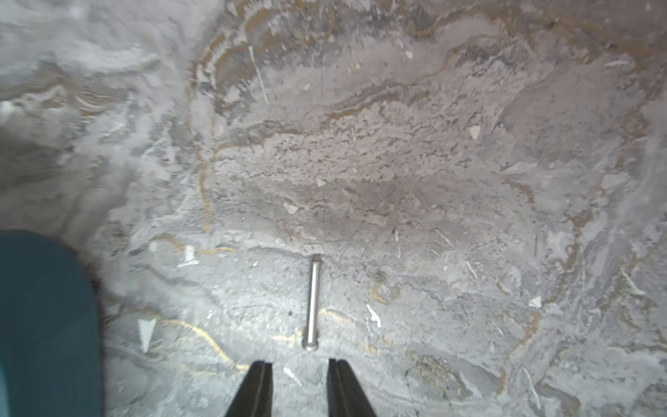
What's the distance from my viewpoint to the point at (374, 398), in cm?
around 17.2 cm
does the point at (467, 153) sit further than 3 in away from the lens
yes
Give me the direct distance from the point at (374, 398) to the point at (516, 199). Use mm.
around 121 mm
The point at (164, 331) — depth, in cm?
around 16.3 cm
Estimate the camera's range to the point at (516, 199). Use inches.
around 6.3 in
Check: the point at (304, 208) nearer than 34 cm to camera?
yes
